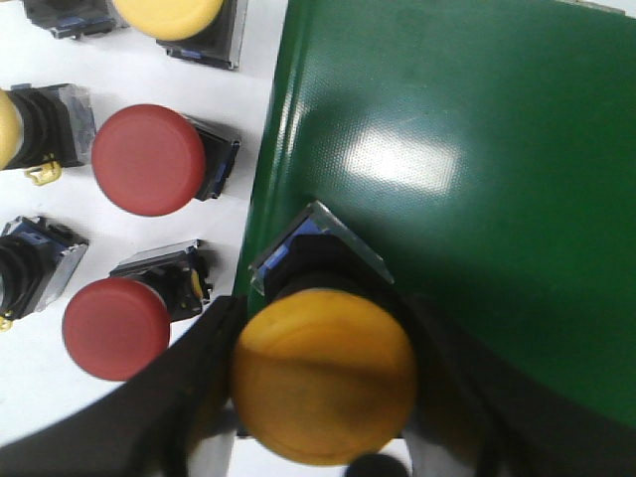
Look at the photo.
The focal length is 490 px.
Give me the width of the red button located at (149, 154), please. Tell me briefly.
37 mm wide.
